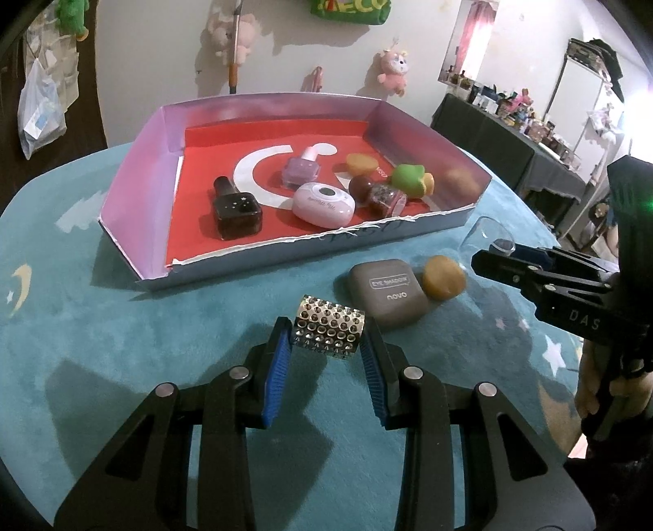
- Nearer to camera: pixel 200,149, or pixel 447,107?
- pixel 200,149
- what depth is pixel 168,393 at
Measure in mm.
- 60 millimeters
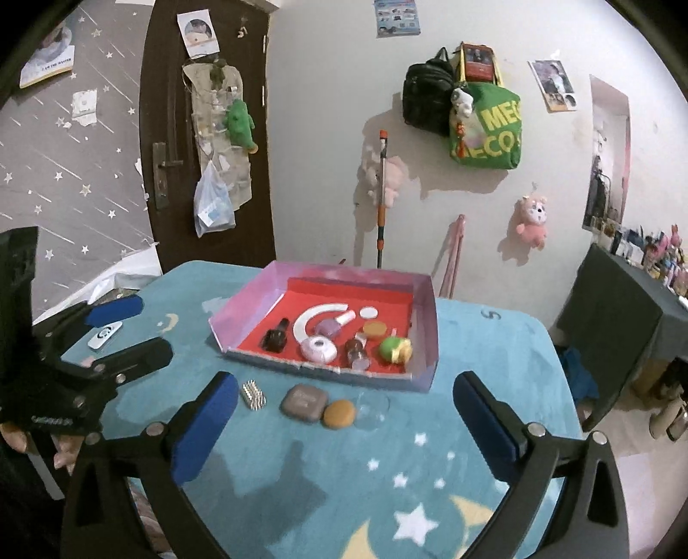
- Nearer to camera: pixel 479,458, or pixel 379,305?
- pixel 479,458
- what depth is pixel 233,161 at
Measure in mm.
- 1031 millimeters
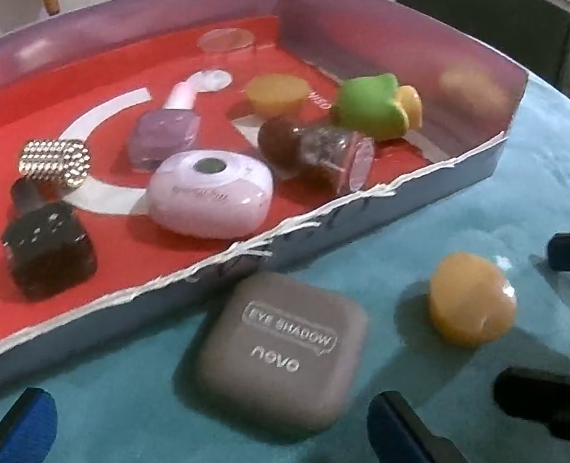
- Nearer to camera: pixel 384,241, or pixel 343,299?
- pixel 343,299
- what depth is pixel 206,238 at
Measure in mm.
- 166 millimeters
